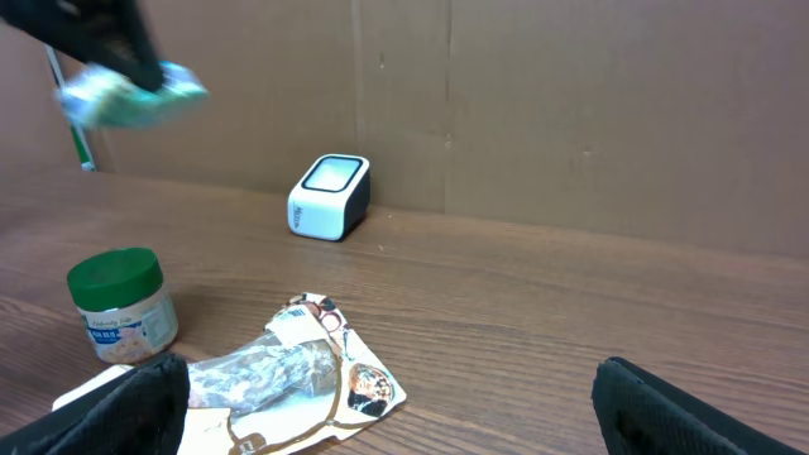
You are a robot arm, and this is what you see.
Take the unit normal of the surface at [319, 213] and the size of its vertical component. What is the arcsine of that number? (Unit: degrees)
approx. 7°

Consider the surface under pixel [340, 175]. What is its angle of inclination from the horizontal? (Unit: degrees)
approx. 19°

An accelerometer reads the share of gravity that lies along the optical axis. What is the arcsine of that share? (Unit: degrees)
approx. 25°

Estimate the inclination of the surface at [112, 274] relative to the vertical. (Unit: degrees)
approx. 87°

